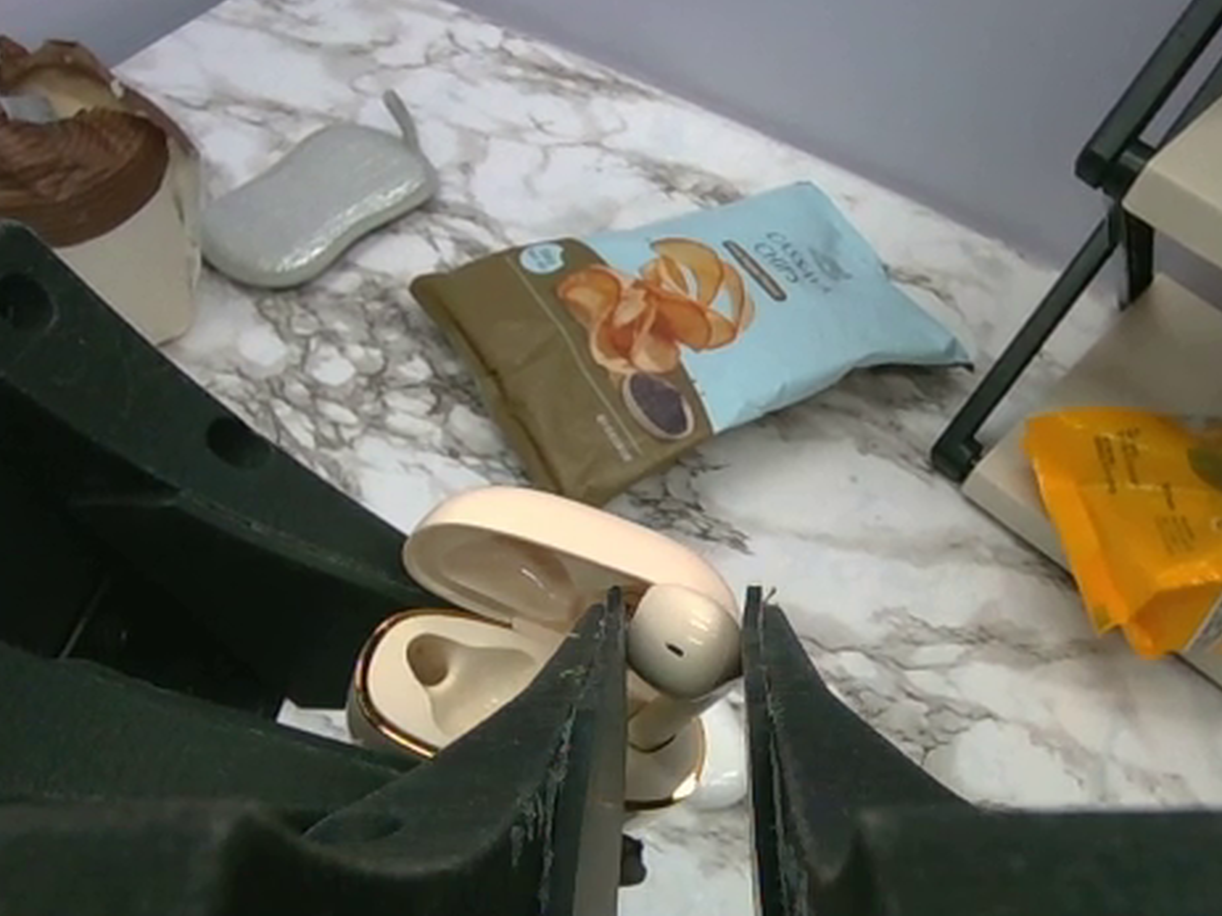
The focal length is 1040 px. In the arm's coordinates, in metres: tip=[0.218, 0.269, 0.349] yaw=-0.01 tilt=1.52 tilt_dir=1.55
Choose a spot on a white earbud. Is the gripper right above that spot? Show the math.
White earbud: at (684, 637)
Going straight down, the gripper lands at: (687, 633)
Error right in the picture ≈ -0.001 m
Error up in the picture ≈ -0.004 m
Picture right, in the arm's axes = (cos(yaw), sin(yaw)) = (cos(-0.01), sin(-0.01)) = (1.000, -0.010)
Picture up, in the arm's axes = (-sin(yaw), cos(yaw)) = (0.010, 1.000)
Move = error right × picture right + error up × picture up = -0.001 × (1.000, -0.010) + (-0.004) × (0.010, 1.000) = (-0.001, -0.004) m
Target = tip + move = (0.218, 0.269) + (-0.001, -0.004) = (0.217, 0.265) m
Length of the move = √((-0.001)² + (-0.004)²) = 0.004 m
Lined up (within 0.02 m)? 0.004 < 0.02, so yes
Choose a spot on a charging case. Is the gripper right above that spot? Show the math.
Charging case: at (515, 555)
Going straight down, the gripper lands at: (687, 633)
Error right in the picture ≈ -0.026 m
Error up in the picture ≈ 0.010 m
Picture right, in the arm's axes = (cos(yaw), sin(yaw)) = (cos(-0.01), sin(-0.01)) = (1.000, -0.010)
Picture up, in the arm's axes = (-sin(yaw), cos(yaw)) = (0.010, 1.000)
Move = error right × picture right + error up × picture up = -0.026 × (1.000, -0.010) + 0.010 × (0.010, 1.000) = (-0.026, 0.010) m
Target = tip + move = (0.218, 0.269) + (-0.026, 0.010) = (0.192, 0.279) m
Length of the move = √((-0.026)² + 0.010²) = 0.028 m
Lined up (within 0.02 m)? 0.028 ≥ 0.02, so no
